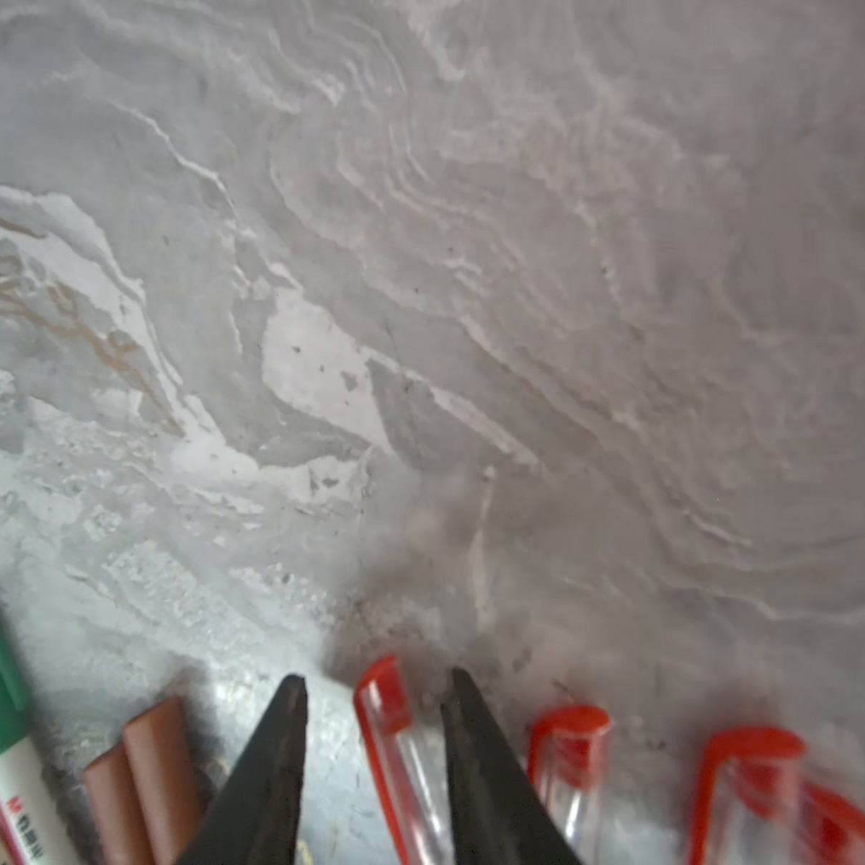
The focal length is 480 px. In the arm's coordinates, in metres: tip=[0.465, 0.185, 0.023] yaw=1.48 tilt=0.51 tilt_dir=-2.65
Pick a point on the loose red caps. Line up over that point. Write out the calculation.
Loose red caps: pixel (567, 755)
Going straight down, the gripper lands at: (373, 689)
Gap right in the picture ≈ 0.036 m
Gap up in the picture ≈ -0.004 m
Picture right, in the arm's axes = (cos(yaw), sin(yaw)) = (cos(1.48), sin(1.48)) = (0.091, 0.996)
Picture up, in the arm's axes = (-sin(yaw), cos(yaw)) = (-0.996, 0.091)
Move = gap right × picture right + gap up × picture up = 0.036 × (0.091, 0.996) + (-0.004) × (-0.996, 0.091) = (0.007, 0.035) m
Goal = tip + move = (0.465, 0.185) + (0.007, 0.035) = (0.472, 0.220) m
Distance to move = √(0.007² + 0.035²) = 0.036 m
Lined up already (within 0.02 m)? 0.036 ≥ 0.02, so no
